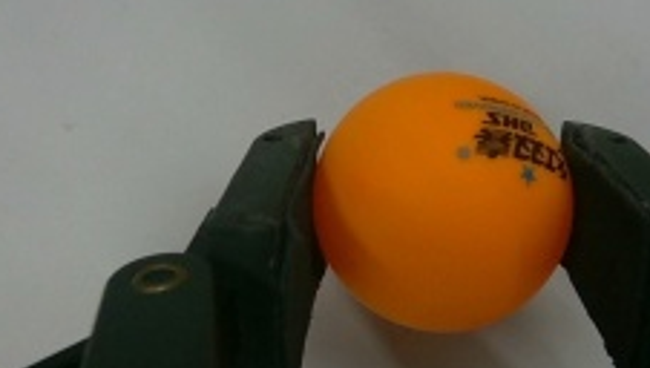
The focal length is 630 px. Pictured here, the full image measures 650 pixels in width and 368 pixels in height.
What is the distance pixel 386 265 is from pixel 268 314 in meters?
0.017

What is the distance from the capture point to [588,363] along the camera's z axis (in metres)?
0.118

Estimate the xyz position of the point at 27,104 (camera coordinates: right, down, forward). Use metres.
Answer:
(-0.063, -0.017, 0.138)

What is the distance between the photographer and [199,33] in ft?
0.468

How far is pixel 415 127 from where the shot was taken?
7.9 cm

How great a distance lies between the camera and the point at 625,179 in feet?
0.255

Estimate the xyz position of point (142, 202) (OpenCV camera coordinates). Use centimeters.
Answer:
(-3.6, 0.3, 13.1)

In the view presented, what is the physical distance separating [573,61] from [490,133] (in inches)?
2.90

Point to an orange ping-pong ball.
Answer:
(441,202)

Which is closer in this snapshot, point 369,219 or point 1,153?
point 369,219

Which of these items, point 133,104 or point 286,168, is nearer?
point 286,168

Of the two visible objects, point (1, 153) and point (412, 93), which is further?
point (1, 153)

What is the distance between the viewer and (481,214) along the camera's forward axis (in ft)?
0.247

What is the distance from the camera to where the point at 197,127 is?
0.135 metres

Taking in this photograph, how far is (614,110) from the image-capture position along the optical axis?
0.133m

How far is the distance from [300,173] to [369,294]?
19mm

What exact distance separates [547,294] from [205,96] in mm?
83

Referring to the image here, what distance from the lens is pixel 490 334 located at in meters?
0.120
